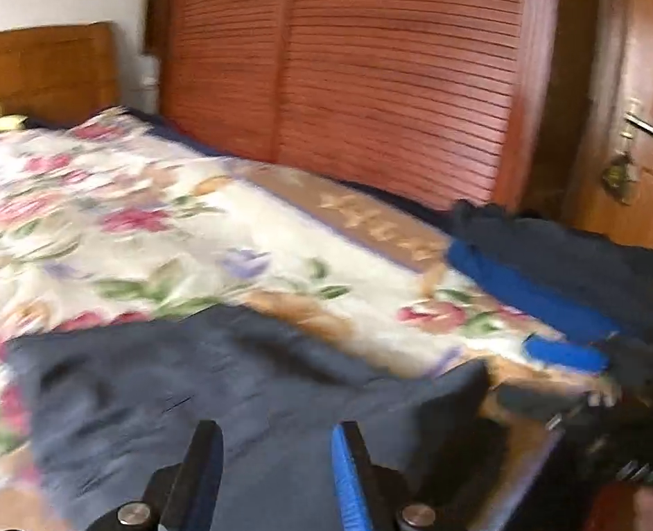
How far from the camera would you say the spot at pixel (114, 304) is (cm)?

50cm.

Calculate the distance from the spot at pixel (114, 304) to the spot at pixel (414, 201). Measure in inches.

27in.

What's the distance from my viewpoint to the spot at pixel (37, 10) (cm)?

133cm.

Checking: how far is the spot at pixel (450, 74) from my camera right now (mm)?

829mm.

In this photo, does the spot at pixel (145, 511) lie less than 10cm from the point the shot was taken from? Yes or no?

Yes.

